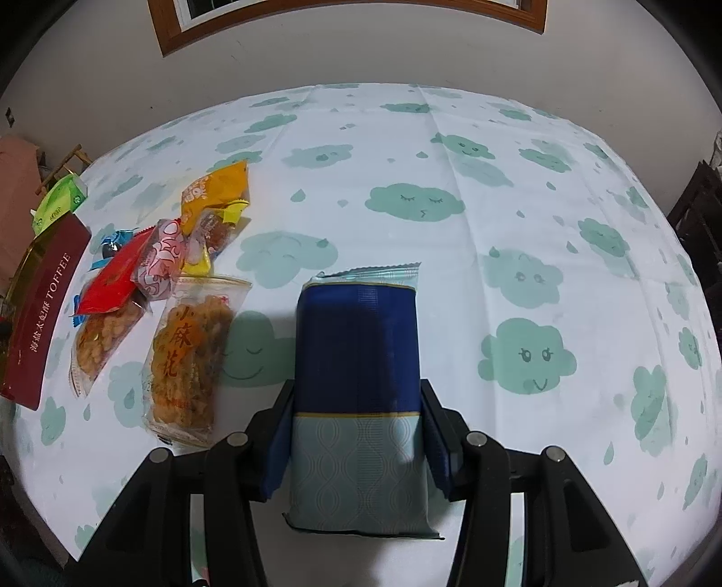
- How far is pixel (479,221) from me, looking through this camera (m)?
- 0.178 m
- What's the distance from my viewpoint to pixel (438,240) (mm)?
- 170 mm
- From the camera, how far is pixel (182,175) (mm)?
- 246 mm
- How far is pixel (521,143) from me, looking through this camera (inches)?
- 9.7 in
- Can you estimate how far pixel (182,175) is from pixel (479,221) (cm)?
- 31.2 cm
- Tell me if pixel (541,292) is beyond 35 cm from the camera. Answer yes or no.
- no
